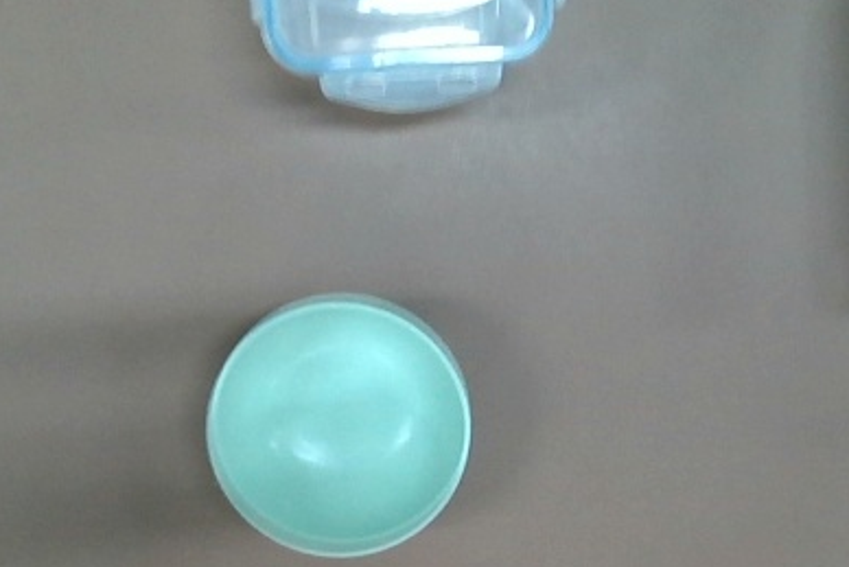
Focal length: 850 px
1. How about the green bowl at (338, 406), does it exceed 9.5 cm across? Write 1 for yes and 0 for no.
1
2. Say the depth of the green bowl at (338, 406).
Approx. 46.5 cm.
